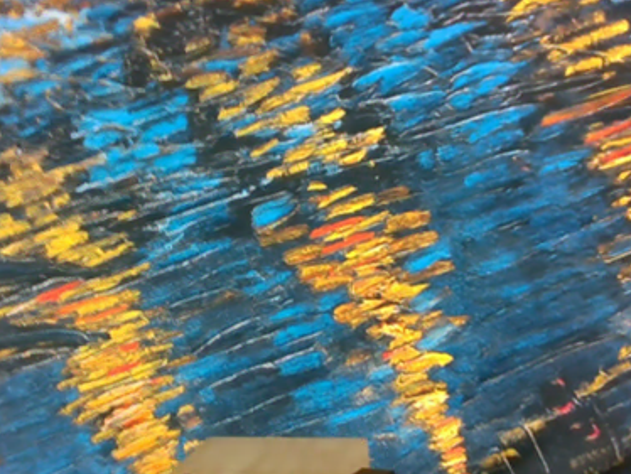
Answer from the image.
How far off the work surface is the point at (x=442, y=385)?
It's 0.00 m up.
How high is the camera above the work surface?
It's 0.37 m up.
